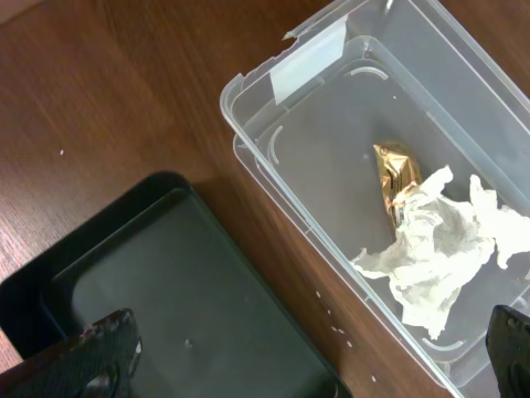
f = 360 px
The sideways correction needed to align the end effector with the gold wrapper is 0.075m right.
The axial distance from the jaws to the shallow black tray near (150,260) is 0.205m.
With respect to the gripper tips, the lateral displacement of the shallow black tray is 0.156m left.
Measured along the approach axis, the fingertips are short of the gold wrapper by 0.240m.
